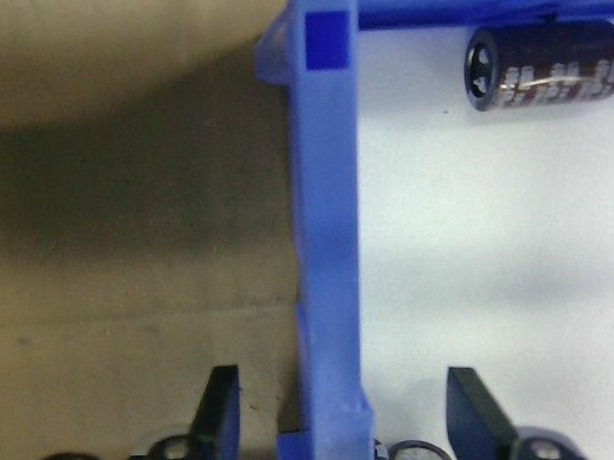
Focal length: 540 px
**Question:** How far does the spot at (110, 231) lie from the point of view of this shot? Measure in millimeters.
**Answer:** Approx. 228 millimeters.

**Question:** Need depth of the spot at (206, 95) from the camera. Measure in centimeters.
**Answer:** Approx. 21.9 centimeters.

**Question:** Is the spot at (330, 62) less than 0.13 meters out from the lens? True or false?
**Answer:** True.

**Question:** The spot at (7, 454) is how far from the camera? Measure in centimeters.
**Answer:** Approx. 24.8 centimeters.

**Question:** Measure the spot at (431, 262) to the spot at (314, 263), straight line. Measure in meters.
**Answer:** Approx. 0.146 meters.

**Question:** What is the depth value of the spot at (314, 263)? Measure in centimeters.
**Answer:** Approx. 10.8 centimeters.

